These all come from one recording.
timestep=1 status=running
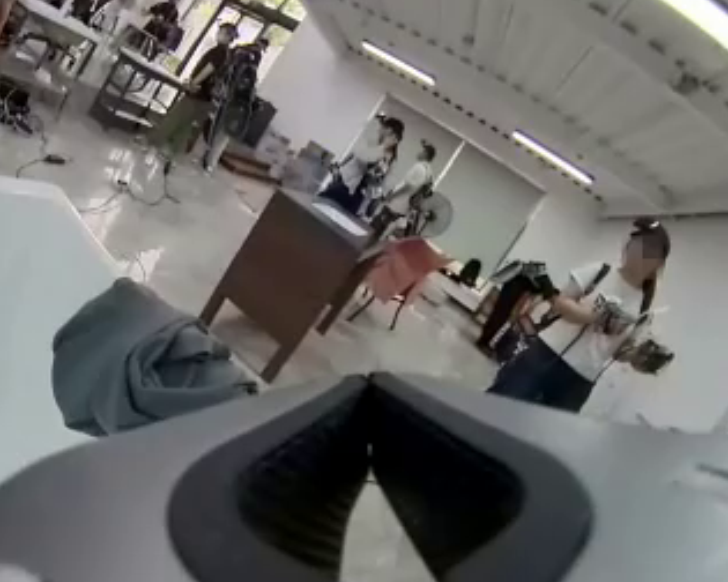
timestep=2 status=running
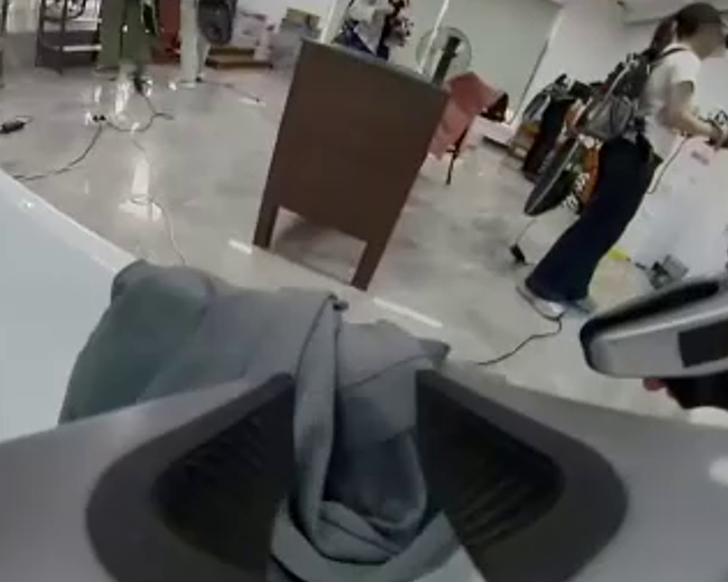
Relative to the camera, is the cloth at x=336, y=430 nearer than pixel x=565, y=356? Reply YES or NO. YES
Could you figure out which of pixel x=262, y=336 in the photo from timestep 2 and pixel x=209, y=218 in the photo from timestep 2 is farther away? pixel x=209, y=218 in the photo from timestep 2
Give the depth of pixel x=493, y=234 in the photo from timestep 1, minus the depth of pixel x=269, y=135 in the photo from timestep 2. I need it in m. 2.21m
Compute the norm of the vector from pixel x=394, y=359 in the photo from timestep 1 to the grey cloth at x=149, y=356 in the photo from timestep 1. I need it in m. about 2.20m
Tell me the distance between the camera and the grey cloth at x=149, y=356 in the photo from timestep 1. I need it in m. about 0.50m
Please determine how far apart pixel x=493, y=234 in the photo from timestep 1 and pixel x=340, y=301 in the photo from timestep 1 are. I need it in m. about 2.94m
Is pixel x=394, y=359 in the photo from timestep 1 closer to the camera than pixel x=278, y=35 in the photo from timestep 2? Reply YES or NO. YES
